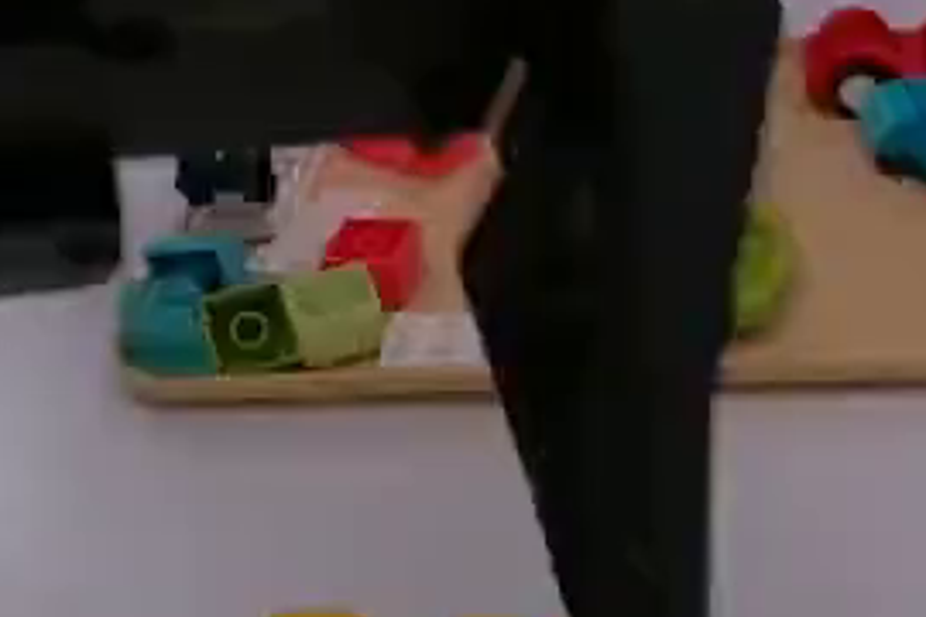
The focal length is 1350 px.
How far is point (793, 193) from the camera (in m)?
0.555
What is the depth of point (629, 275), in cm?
13.0
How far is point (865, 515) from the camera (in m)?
0.397
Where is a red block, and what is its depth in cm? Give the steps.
Location: (389, 241)
Endpoints: (341, 224), (420, 278)
Size in pixels = √((420 - 341)² + (278 - 224)²) = 96 px
Real size ≈ 4.0 cm
Depth = focal length · real size / size in pixels = 1350 · 4.0 / 96 = 56.2 cm
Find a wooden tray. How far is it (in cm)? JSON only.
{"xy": [893, 293], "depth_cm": 48.3}
